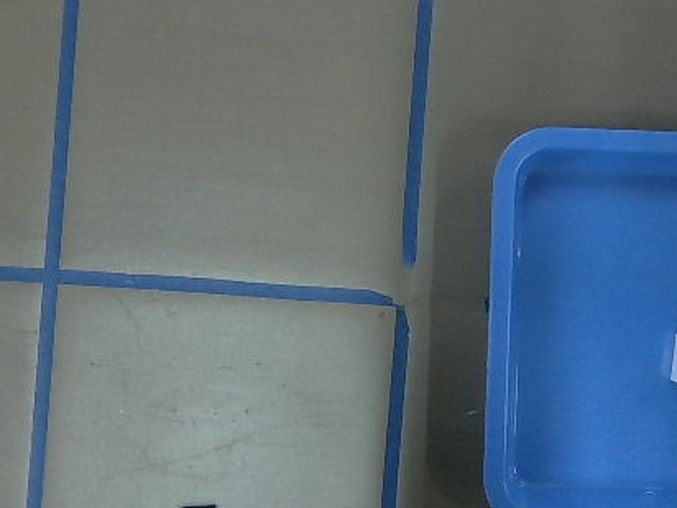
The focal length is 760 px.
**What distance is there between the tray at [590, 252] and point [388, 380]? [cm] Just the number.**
16.6

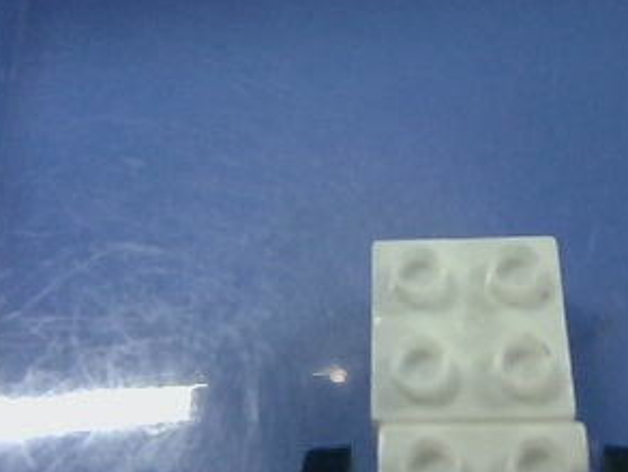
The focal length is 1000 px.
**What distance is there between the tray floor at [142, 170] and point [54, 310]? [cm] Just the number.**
3.4

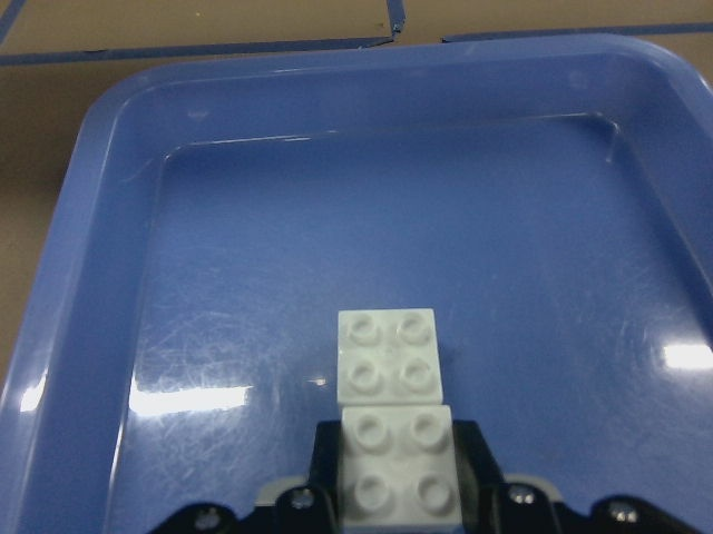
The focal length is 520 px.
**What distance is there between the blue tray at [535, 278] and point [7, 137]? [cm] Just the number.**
26.2

